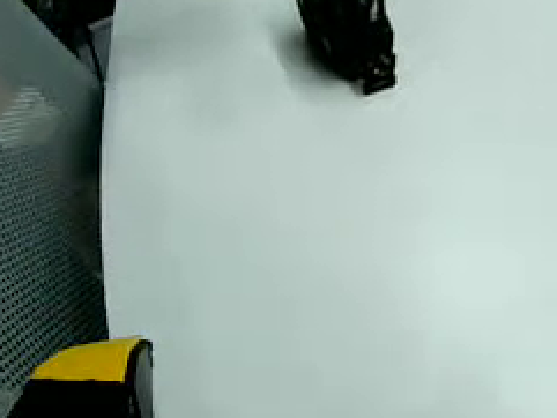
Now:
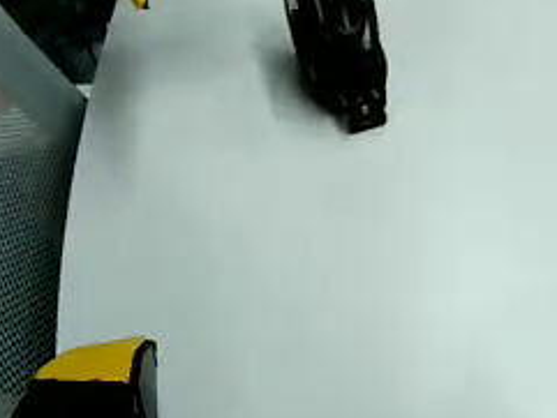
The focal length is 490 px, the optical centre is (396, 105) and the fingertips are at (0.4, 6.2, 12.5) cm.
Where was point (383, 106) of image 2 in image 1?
[393, 70]
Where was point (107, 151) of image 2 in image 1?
[128, 132]
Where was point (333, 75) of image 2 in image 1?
[346, 44]
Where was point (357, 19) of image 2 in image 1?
out of view
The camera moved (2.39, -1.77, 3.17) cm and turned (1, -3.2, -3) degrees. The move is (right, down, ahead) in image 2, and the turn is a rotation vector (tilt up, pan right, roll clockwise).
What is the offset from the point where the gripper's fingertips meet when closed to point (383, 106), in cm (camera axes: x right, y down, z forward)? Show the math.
Match in image 1: (393, 70)
Lens distortion: small
With the camera's turn undone = (393, 70) rotated by (-1, 3.2, 3) degrees = (422, 79)
Disparity in x = 422 - 383 = 39 px
Pixels from centre = 422 - 396 = 26 px
Depth = (focal length × move right - pixels from centre × move ahead) / disparity = (490 × 2.39 - 26 × 3.17) / 39 = (1171.1 - 82.42) / 39 = 1088.68 / 39 = 27.9 cm
Right of the camera = (x - centre x) × depth / focal length = (383 - 396) × 27.9 / 490 = -0.7 cm
Down from the camera = (y - centre y) × depth / focal length = (106 - 105) × 27.9 / 490 = 0.1 cm
Offset = (right, down, depth) - fingertips = (-0.7, 0.1, 27.9) - (0.4, 6.2, 12.5) = (-1.1, -6.1, 15.4) cm
Is that point where the fingertips would close? no
